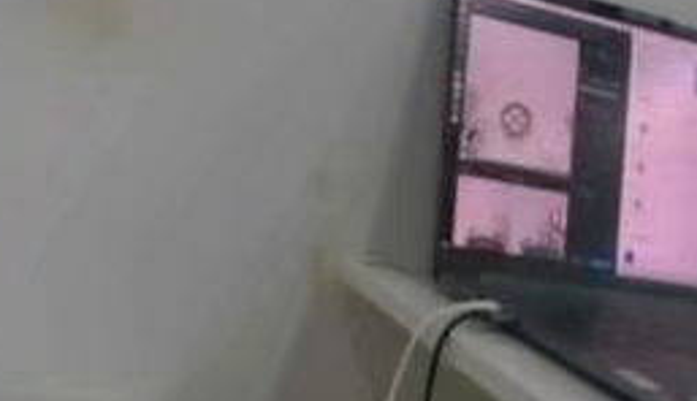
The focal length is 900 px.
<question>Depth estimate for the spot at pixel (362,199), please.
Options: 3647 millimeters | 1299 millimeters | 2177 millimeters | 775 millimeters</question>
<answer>775 millimeters</answer>
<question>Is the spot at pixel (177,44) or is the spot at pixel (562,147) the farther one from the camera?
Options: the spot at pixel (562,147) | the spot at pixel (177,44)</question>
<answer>the spot at pixel (562,147)</answer>
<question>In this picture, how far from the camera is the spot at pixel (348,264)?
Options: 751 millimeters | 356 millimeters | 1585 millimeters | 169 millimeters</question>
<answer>751 millimeters</answer>
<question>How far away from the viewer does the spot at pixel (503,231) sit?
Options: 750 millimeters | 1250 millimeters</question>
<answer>750 millimeters</answer>
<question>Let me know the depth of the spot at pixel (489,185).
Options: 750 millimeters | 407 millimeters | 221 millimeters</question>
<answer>750 millimeters</answer>
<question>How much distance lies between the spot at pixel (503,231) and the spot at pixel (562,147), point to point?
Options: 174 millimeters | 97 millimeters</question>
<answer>97 millimeters</answer>
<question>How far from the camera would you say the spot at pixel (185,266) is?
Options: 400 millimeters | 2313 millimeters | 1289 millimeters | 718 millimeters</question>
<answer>718 millimeters</answer>
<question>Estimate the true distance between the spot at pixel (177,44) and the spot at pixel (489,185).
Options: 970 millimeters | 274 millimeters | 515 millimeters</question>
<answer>274 millimeters</answer>
